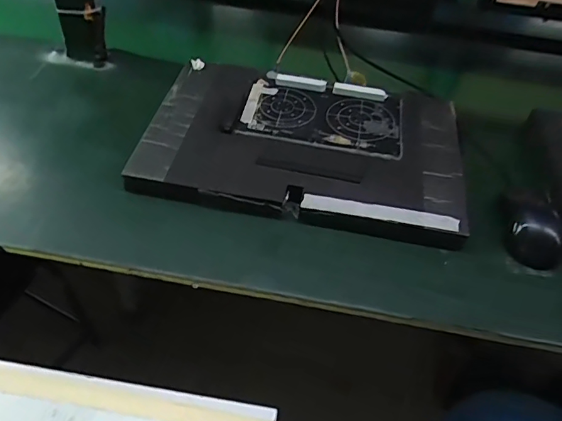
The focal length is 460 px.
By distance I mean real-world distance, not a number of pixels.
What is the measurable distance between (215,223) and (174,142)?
12.0 centimetres

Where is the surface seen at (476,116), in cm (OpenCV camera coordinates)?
(30.5, -14.7, 72.5)

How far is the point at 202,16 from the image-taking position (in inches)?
42.39

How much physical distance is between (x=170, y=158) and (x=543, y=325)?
1.416 ft

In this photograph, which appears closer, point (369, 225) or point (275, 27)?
point (369, 225)

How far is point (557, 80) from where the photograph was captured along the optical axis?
92.7 centimetres

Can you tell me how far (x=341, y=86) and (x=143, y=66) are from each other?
31.5 cm

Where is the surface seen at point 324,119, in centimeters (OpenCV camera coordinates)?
(5.7, -12.0, 61.0)

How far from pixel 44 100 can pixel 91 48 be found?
10.8cm

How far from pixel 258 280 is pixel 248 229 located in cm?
6.7

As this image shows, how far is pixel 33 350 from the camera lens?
3.693ft

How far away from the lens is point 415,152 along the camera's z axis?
0.586m

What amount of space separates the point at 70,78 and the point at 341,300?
0.508 meters

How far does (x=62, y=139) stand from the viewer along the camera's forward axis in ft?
1.996

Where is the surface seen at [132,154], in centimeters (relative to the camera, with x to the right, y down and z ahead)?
(-17.3, -6.6, 54.3)

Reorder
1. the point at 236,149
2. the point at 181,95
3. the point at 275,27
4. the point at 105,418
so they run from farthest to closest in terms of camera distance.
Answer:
the point at 275,27 → the point at 181,95 → the point at 236,149 → the point at 105,418

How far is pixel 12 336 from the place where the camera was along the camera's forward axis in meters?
1.105

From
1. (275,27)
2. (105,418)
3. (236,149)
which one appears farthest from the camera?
(275,27)

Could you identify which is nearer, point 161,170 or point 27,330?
point 161,170

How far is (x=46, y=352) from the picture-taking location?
44.98 inches

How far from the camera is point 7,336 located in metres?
1.099

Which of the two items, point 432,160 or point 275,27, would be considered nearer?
point 432,160

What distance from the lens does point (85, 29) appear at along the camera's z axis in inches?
26.19
